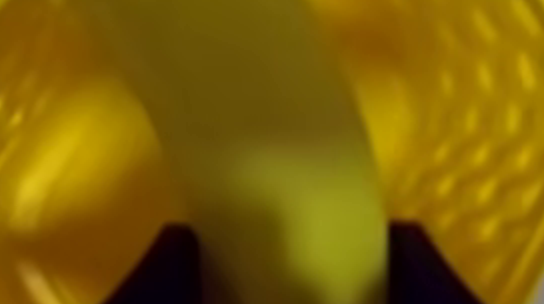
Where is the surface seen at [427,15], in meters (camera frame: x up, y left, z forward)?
(0.053, -0.060, 0.296)

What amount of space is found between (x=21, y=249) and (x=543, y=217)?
0.188m

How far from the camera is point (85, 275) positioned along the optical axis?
28.9 centimetres

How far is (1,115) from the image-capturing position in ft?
0.809

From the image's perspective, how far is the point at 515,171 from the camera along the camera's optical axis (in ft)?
0.878

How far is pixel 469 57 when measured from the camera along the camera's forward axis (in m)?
0.291

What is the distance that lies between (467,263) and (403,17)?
0.339ft

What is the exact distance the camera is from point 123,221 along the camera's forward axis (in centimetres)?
29.4

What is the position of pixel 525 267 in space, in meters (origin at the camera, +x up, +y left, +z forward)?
(-0.037, -0.080, 0.237)

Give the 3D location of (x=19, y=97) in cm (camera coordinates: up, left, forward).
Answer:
(1.8, 8.5, 25.2)

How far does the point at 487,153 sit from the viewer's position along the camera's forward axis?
0.284 m

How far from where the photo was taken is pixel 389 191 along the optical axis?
12.47 inches

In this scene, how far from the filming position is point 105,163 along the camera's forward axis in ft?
0.966

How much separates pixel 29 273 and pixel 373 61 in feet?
0.533

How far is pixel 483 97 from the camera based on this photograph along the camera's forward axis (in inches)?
11.38
